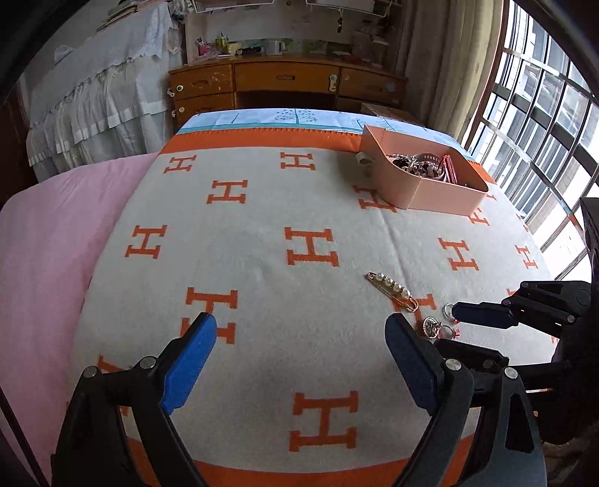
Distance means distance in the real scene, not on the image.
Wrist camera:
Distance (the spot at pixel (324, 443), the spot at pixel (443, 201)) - 28.2 cm
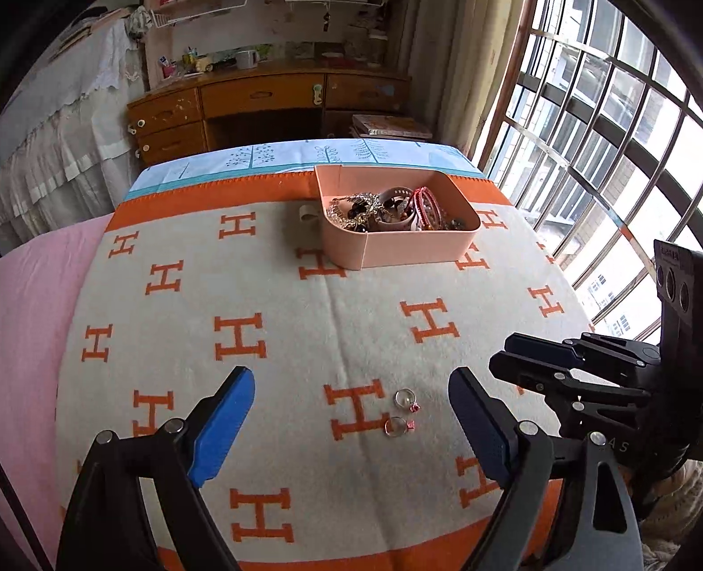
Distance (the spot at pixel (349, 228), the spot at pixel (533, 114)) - 83.2 cm
